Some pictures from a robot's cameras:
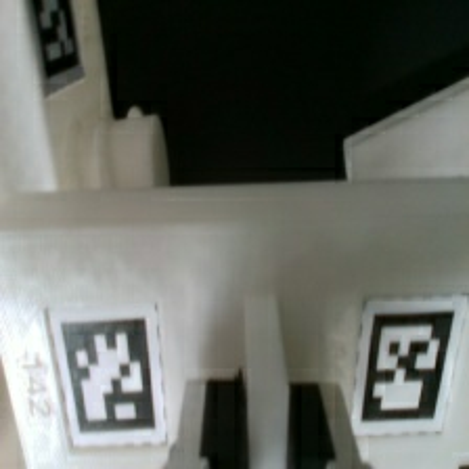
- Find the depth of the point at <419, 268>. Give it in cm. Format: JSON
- {"result_cm": 7.4}
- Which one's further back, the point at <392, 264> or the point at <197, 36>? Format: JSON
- {"result": "point at <197, 36>"}
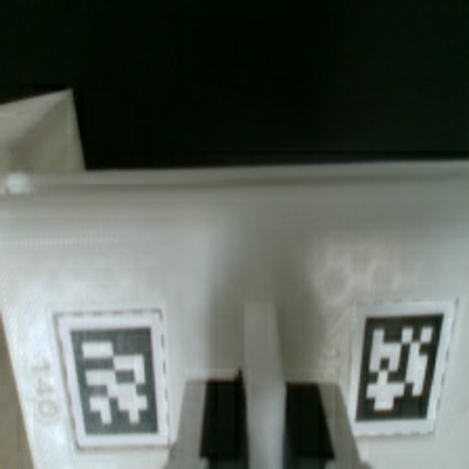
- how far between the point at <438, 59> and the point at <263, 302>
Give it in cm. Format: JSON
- {"result_cm": 11.2}
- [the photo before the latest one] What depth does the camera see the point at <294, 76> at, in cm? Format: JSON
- {"result_cm": 13.0}
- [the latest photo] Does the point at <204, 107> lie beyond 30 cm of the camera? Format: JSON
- {"result": false}
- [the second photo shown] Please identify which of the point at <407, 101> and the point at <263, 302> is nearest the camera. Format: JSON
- {"result": "point at <263, 302>"}
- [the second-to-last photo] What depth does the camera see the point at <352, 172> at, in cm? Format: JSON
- {"result_cm": 13.1}
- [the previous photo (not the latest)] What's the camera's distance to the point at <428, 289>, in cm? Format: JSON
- {"result_cm": 7.5}
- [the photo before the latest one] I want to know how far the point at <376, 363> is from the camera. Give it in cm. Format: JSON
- {"result_cm": 7.9}
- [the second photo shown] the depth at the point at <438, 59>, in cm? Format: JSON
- {"result_cm": 14.1}
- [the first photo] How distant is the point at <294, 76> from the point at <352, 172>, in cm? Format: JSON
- {"result_cm": 3.2}
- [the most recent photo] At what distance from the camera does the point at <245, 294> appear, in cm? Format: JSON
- {"result_cm": 8.0}
